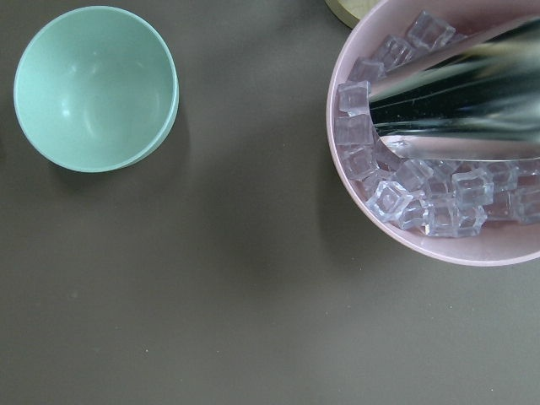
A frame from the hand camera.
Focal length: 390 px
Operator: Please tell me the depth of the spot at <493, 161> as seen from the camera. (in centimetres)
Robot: 28.7
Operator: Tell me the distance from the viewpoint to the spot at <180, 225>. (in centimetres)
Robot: 36.0
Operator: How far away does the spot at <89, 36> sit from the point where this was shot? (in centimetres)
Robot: 33.0
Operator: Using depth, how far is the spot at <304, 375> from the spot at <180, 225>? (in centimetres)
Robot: 17.4
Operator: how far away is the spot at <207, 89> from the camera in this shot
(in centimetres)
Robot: 36.4
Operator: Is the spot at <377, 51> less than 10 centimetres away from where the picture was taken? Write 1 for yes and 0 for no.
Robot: 0
